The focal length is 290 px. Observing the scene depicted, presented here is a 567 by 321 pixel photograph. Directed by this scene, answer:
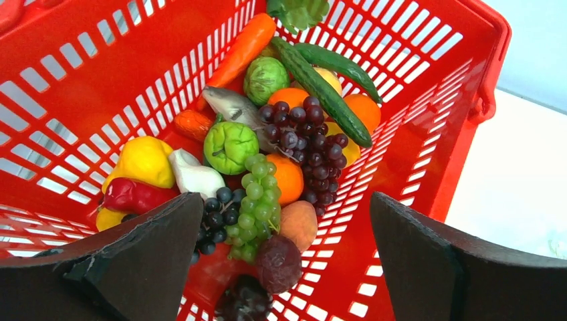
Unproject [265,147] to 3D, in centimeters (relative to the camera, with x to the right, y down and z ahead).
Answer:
(-2.6, -2.5, 37.5)

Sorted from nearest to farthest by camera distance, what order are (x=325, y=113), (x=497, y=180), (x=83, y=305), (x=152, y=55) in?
(x=83, y=305)
(x=152, y=55)
(x=325, y=113)
(x=497, y=180)

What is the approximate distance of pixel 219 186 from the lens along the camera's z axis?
1.118 ft

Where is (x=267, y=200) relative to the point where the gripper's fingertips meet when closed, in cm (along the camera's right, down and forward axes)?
(-1.7, 1.9, 16.7)

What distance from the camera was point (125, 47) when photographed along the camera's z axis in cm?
25.6

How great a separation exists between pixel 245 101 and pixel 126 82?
6.39 inches

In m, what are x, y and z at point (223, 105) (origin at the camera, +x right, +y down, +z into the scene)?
(-0.085, -0.085, 0.400)

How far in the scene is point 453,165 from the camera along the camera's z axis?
8.91 inches

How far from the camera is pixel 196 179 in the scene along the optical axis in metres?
0.336

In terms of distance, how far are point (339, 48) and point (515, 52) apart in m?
0.459

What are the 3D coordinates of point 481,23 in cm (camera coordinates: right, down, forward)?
(22.7, -16.6, 32.4)

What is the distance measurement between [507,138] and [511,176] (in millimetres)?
92

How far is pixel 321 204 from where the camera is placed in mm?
394

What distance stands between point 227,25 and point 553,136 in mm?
739

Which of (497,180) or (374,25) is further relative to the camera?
(497,180)

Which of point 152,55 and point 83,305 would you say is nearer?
point 83,305

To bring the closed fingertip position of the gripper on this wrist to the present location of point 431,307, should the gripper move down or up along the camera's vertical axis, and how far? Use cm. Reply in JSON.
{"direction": "down", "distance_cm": 2.3}

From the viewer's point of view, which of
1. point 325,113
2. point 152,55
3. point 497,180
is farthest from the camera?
point 497,180

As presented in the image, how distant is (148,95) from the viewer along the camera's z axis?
0.338 meters

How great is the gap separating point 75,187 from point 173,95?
151 mm

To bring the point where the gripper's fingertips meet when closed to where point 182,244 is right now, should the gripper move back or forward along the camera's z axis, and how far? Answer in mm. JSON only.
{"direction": "back", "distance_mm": 24}

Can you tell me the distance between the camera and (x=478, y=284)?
0.064 m

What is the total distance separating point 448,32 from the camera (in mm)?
350

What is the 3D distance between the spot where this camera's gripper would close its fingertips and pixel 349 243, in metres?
0.159

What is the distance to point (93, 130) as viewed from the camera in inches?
11.05

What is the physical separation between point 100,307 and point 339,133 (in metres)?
0.330

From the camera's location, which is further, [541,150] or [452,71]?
[541,150]
